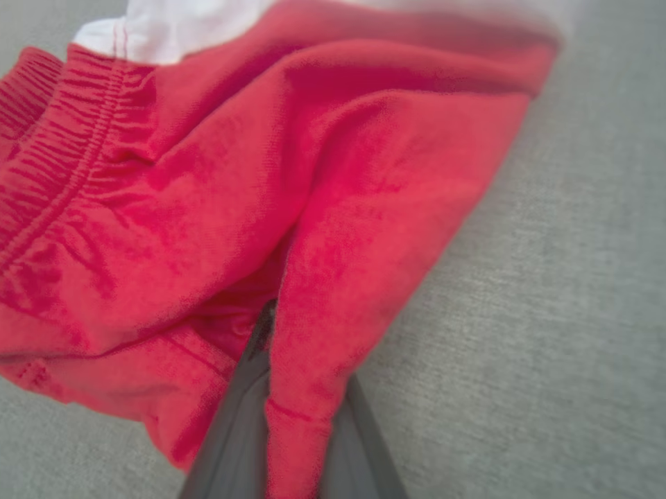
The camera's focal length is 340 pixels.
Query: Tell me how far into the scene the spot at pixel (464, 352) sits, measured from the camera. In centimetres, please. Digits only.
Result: 8.9
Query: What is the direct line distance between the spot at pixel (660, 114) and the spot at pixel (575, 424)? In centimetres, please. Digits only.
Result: 9.5
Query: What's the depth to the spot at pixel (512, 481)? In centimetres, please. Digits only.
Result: 7.5
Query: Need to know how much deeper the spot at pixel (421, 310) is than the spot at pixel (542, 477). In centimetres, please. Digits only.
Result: 2.1
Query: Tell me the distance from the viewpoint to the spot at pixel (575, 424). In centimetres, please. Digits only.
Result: 7.8
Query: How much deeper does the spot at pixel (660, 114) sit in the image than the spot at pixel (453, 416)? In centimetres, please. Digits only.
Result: 2.8
